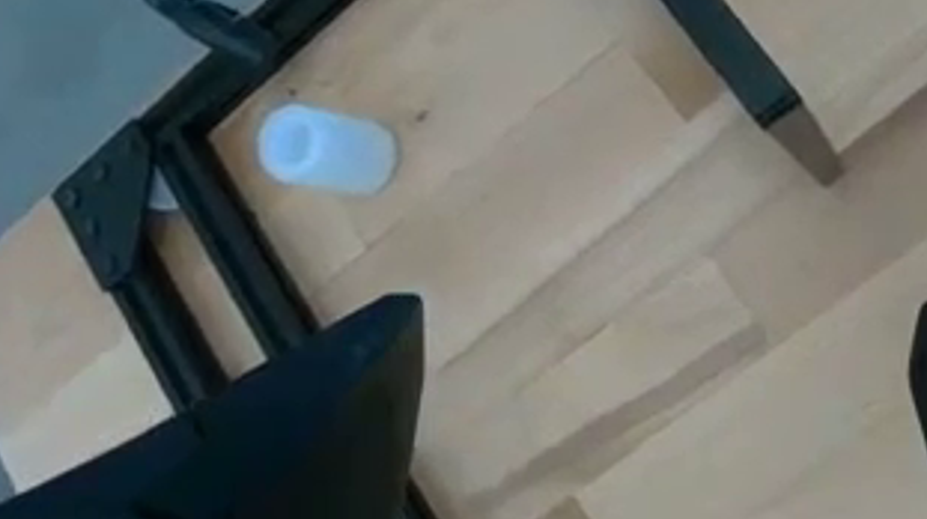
<question>I'm wondering whether the white bottle at (326, 147) is less wide than 0.53 inches. Yes or no?</question>
<answer>No.</answer>
<question>Pick the farther one: the white bottle at (326, 147) or the black frame rail at (162, 144). Answer in a sentence.</question>
<answer>Between the white bottle at (326, 147) and the black frame rail at (162, 144), the one lying at greater depth is the black frame rail.</answer>
